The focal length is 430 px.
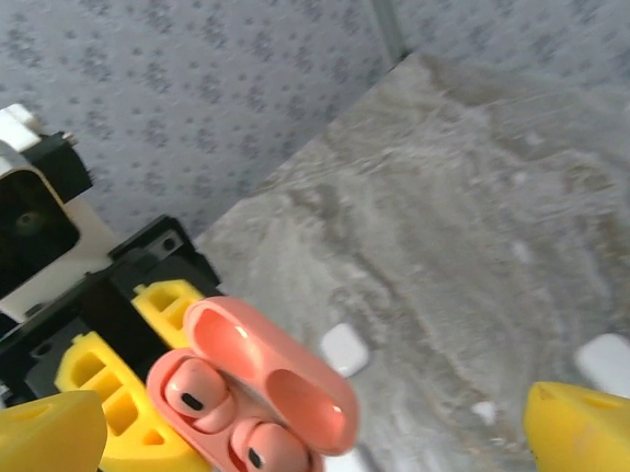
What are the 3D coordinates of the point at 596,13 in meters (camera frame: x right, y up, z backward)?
(0.337, 0.266, -0.516)

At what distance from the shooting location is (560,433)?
82 mm

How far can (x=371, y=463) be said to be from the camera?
0.401m

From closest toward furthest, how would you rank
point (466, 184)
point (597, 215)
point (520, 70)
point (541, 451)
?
point (541, 451) → point (597, 215) → point (466, 184) → point (520, 70)

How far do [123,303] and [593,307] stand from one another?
1.349 feet

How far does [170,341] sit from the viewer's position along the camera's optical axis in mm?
148

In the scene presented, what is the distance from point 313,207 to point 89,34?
394mm

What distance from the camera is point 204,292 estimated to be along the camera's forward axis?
161mm

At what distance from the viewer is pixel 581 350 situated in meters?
0.370

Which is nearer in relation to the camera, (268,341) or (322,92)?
(268,341)

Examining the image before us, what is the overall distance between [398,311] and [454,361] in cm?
8.6

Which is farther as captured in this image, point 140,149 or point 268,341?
point 140,149

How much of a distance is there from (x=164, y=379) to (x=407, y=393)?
353 millimetres

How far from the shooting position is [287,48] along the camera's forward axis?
0.748 meters

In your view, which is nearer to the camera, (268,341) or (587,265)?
(268,341)

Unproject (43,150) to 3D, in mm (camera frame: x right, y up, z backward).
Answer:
(-95, 30, -148)

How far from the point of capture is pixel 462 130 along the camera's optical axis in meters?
0.624

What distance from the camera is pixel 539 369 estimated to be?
38.9cm

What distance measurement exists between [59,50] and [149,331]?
1.830ft

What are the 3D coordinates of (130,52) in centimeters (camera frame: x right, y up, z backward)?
(-26.8, 26.8, -62.0)

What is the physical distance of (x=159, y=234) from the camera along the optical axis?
0.641 ft

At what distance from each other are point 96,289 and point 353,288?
391 mm

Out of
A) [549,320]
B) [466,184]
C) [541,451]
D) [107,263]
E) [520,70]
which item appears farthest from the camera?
[520,70]
